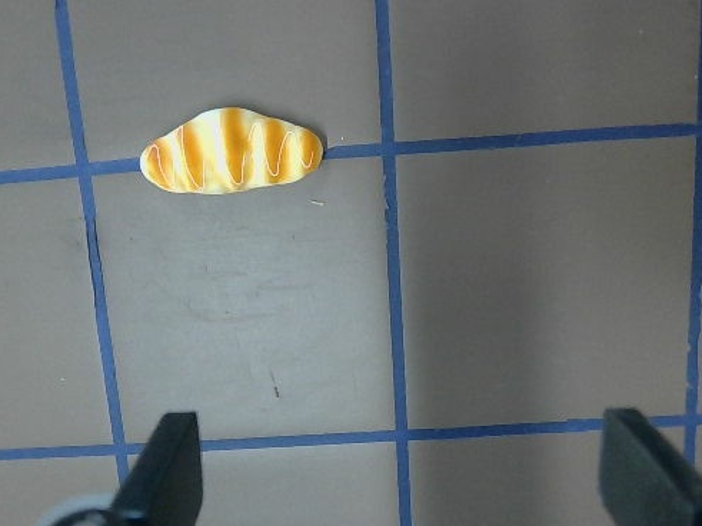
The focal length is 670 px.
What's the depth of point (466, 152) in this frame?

51.5 centimetres

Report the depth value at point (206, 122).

49.5 centimetres

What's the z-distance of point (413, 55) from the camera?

50.1 centimetres

